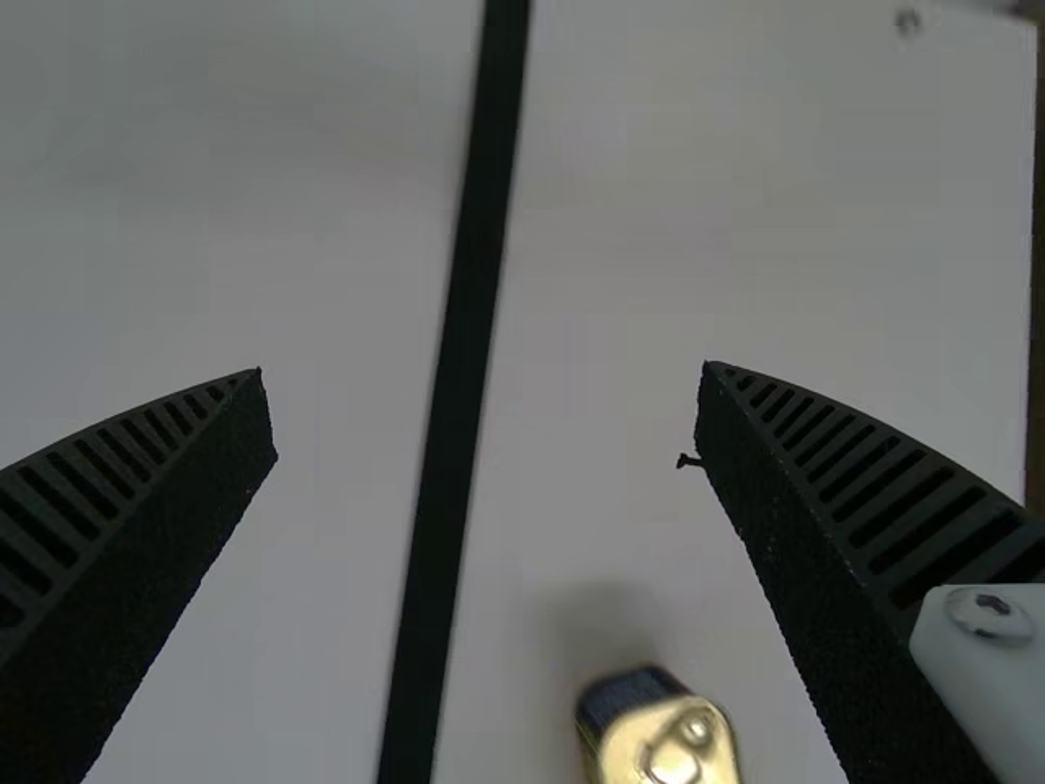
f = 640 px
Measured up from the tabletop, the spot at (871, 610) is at 0.228 meters.
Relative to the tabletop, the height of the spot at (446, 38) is 0.000 meters.
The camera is 0.289 meters above the tabletop.
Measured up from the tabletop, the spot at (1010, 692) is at 0.243 meters.
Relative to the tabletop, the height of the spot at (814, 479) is 0.211 meters.
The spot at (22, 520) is 0.201 meters above the tabletop.
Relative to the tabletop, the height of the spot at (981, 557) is 0.230 meters.
